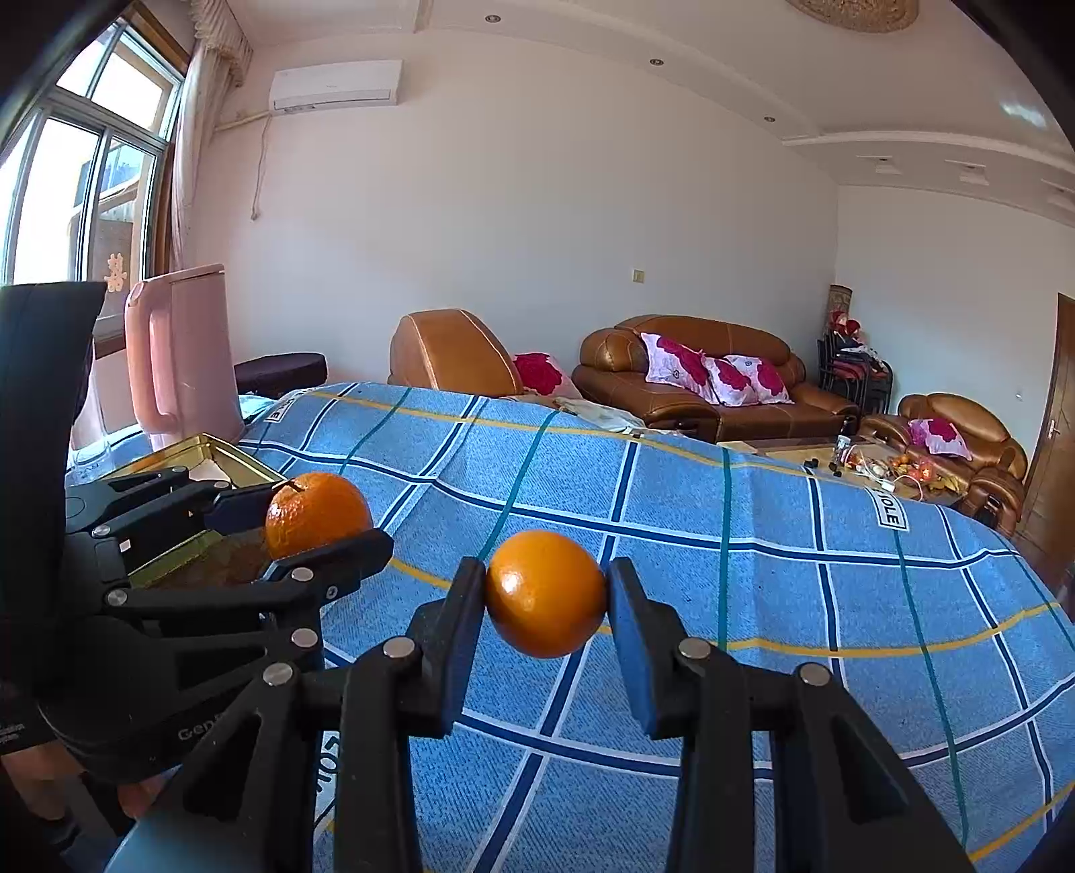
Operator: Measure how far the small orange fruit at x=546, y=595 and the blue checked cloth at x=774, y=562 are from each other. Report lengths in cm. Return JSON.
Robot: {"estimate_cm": 21.0}
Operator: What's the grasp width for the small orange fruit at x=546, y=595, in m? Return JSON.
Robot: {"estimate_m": 0.035}
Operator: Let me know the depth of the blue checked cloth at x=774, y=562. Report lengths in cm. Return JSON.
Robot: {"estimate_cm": 24.1}
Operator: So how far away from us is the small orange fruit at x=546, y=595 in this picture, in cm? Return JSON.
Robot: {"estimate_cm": 10.3}
